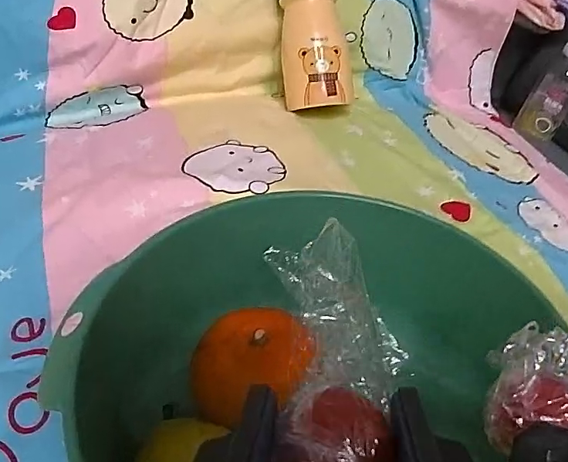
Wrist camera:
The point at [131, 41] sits 412 mm from the camera.
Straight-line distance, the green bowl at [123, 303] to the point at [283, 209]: 89 mm.
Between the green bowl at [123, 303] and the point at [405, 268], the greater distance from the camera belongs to the point at [405, 268].
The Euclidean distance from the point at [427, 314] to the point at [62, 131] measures 346 mm.
